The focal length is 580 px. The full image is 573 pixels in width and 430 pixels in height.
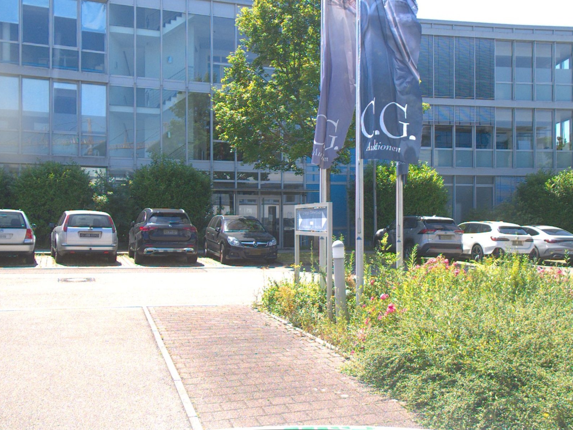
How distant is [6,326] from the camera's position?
775cm

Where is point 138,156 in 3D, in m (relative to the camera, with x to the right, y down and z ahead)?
(-6.91, -2.58, 27.05)

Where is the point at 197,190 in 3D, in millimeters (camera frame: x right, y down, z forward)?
(-3641, -960, 23831)

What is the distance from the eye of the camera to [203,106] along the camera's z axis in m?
30.4

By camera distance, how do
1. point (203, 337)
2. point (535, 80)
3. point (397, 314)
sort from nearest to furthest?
point (397, 314) < point (203, 337) < point (535, 80)

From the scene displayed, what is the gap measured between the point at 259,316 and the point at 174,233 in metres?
8.74

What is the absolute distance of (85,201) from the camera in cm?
2267

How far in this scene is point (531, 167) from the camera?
31943 mm

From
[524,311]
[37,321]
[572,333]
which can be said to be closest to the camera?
[572,333]

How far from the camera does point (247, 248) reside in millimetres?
17759

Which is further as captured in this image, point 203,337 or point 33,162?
point 33,162

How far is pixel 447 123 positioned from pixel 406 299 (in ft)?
87.2

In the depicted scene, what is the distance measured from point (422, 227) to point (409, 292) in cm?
1413

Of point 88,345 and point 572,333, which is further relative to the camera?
point 88,345

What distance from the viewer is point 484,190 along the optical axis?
3175 cm

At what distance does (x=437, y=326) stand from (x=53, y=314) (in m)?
6.35

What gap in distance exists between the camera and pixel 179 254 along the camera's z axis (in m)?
17.4

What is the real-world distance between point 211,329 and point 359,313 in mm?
2053

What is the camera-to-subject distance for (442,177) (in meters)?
26.8

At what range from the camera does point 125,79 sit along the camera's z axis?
27.0 meters

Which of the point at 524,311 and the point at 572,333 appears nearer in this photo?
the point at 572,333

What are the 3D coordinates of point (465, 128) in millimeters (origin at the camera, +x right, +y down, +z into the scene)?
(11301, -5228, 36296)

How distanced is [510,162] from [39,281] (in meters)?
26.4
